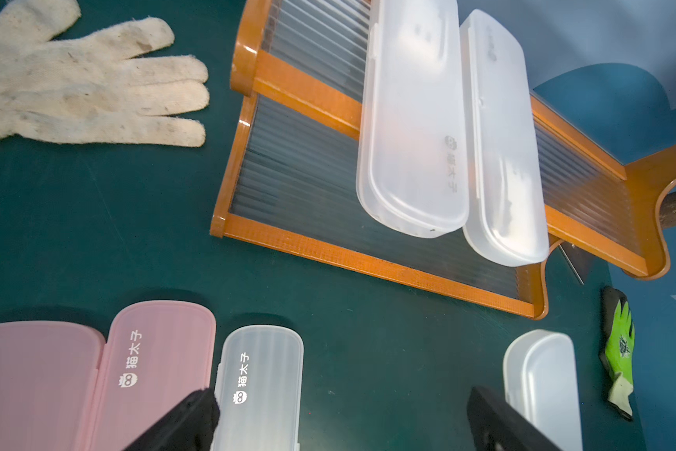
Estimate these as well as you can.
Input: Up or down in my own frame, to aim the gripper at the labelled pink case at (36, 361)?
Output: down
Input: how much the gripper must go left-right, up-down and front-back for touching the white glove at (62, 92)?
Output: left: 234 millimeters; up: 95 millimeters; forward: 188 millimeters
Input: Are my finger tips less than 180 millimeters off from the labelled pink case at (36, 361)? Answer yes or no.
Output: no
